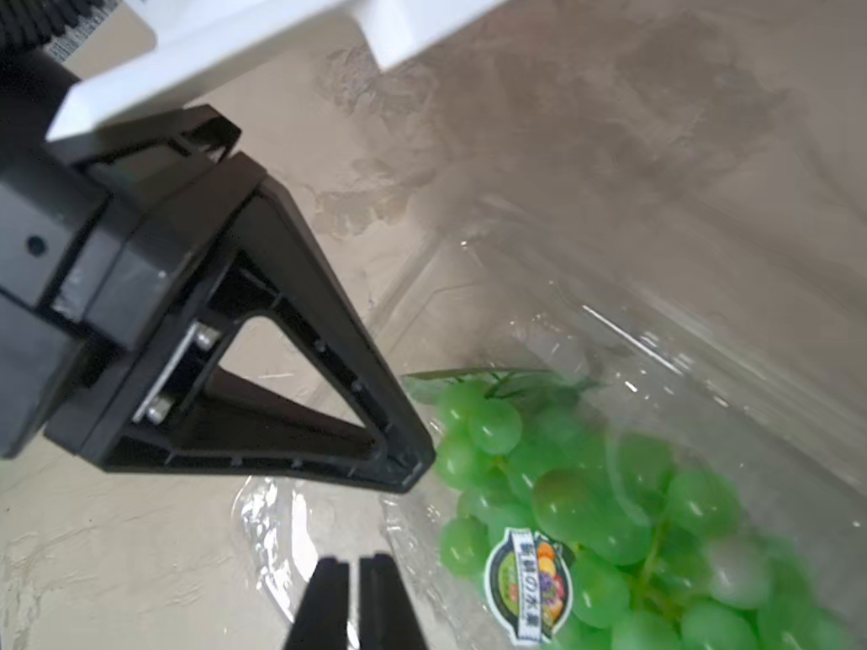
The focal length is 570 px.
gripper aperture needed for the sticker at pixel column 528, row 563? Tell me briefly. To grasp the sticker at pixel column 528, row 563, the gripper must open about 0.021 metres.
